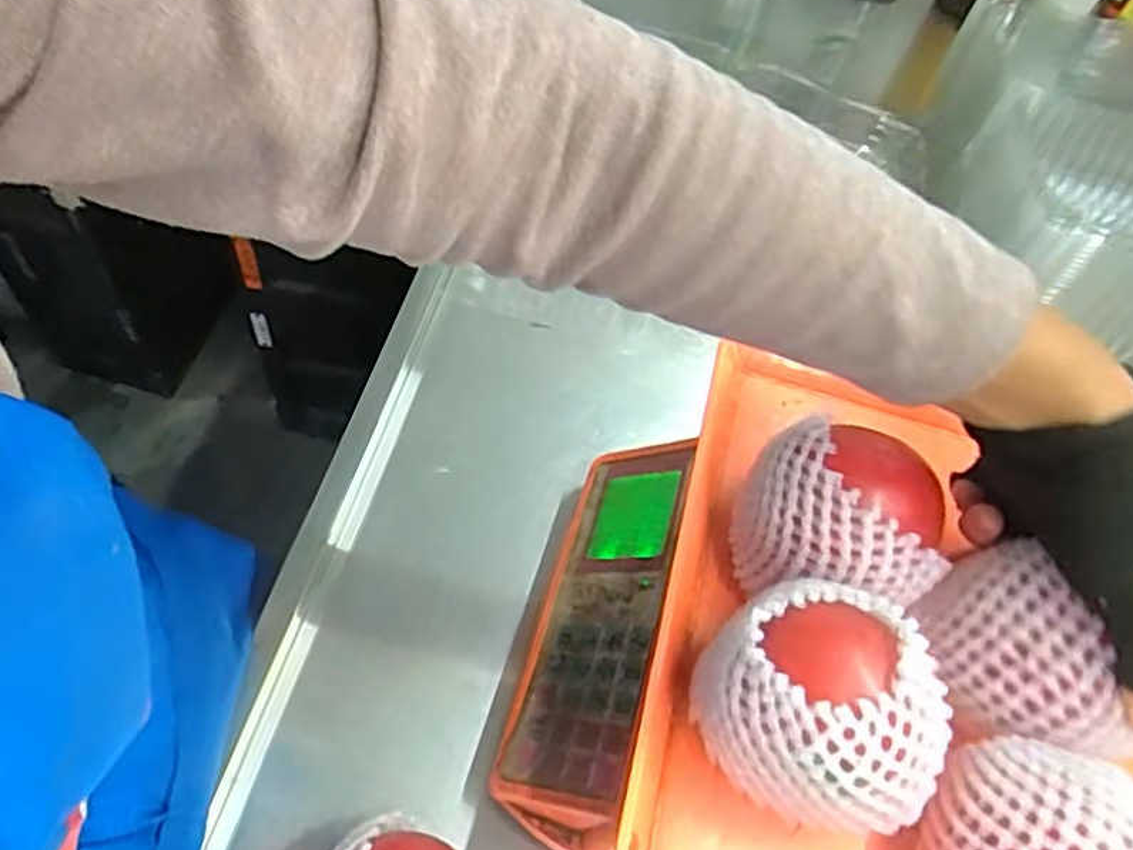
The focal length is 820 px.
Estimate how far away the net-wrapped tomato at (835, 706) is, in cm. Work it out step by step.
Edges: (687, 710), (952, 710)
True size ~ 10.1 cm
Size in the image = 952 - 687 = 265 px
Depth = focal length * true size / size in the image = 820 * 10.1 / 265 = 31.3 cm
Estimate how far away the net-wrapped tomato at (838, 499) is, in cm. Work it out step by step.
Edges: (732, 511), (946, 511)
True size ~ 9.4 cm
Size in the image = 946 - 732 = 214 px
Depth = focal length * true size / size in the image = 820 * 9.4 / 214 = 36.0 cm
